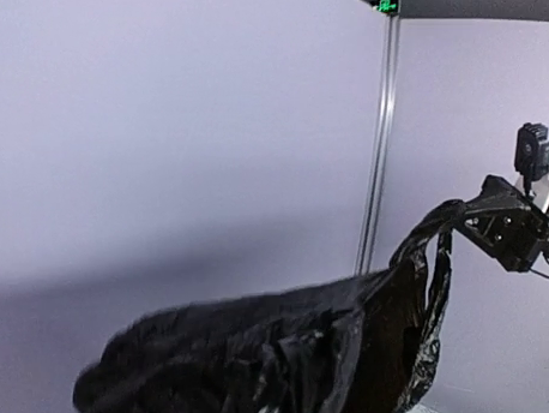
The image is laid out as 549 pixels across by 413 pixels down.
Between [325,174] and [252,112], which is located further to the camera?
[325,174]

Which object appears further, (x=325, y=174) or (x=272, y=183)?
(x=325, y=174)

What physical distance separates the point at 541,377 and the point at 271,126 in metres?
0.816

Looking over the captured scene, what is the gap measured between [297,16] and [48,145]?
0.506 metres

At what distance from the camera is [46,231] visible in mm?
498

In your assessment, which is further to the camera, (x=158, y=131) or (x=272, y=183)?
(x=272, y=183)

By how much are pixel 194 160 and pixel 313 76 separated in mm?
313

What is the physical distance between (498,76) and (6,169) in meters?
0.938

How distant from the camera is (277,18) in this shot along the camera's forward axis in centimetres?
68.3

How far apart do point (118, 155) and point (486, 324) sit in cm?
84.8

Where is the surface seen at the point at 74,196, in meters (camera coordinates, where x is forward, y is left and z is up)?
(0.518, 0.275, 0.012)

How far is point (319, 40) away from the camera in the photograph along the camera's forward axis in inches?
30.54

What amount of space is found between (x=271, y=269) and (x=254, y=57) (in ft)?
1.394

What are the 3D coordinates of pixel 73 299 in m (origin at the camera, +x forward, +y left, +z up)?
(0.550, 0.298, -0.142)

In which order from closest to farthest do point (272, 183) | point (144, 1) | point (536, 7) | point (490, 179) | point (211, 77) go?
point (490, 179) < point (144, 1) < point (211, 77) < point (272, 183) < point (536, 7)

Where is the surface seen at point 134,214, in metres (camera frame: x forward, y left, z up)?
(0.593, 0.210, -0.013)

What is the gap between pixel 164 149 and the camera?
0.600 metres

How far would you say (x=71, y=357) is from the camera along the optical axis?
1.850 ft

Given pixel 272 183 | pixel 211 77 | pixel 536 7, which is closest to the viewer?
pixel 211 77

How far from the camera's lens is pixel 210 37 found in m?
0.600

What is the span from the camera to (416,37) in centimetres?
91.1

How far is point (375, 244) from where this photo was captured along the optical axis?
1.058 m

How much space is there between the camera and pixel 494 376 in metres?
0.826
